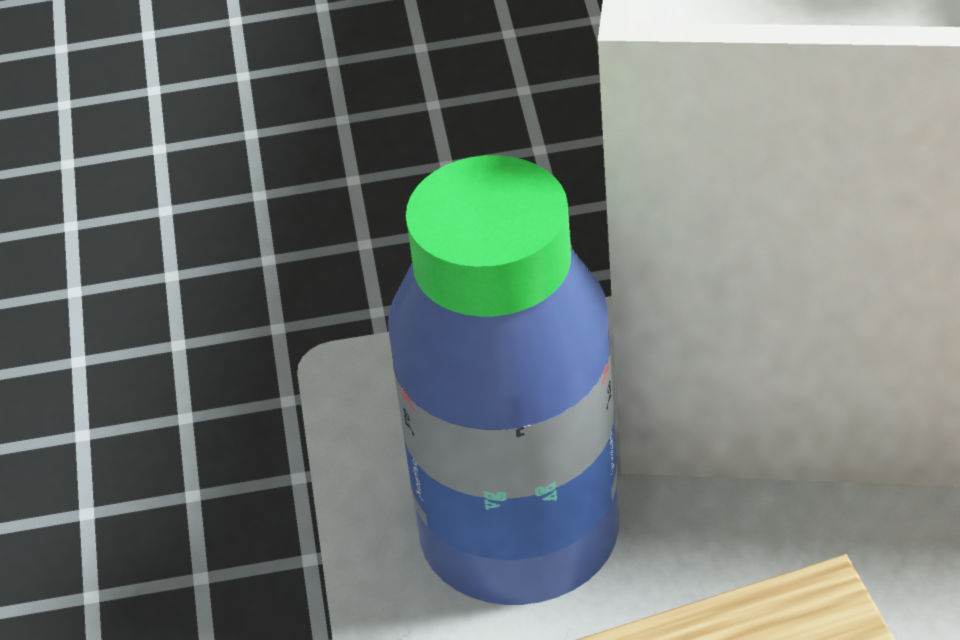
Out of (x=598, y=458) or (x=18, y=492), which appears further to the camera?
(x=18, y=492)

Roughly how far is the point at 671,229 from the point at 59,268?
0.590 ft

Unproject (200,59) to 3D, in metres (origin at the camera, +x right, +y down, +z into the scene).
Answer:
(-0.073, -0.068, 0.635)

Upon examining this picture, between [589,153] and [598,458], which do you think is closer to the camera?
[598,458]

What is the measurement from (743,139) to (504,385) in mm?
64

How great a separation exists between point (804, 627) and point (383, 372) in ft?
0.505

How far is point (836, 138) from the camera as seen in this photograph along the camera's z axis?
448 mm

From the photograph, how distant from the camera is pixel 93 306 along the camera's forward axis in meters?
0.574

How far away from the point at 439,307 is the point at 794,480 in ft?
0.347

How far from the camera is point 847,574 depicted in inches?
16.98

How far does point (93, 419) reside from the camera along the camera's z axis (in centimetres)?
54.8

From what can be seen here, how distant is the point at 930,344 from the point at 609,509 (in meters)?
0.073

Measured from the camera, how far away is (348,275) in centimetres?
57.5

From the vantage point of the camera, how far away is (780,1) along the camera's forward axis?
626 millimetres

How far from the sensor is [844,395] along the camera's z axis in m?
0.497

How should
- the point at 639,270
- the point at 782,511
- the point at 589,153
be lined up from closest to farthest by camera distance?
the point at 639,270 → the point at 782,511 → the point at 589,153

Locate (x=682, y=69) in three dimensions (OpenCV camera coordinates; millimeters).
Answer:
(37, -45, 440)

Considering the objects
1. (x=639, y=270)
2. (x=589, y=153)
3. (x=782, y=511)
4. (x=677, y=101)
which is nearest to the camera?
(x=677, y=101)

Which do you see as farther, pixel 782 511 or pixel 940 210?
pixel 782 511

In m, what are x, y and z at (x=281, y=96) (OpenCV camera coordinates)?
(-0.051, -0.057, 0.622)

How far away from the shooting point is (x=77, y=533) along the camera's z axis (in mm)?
525

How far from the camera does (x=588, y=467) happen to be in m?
0.480
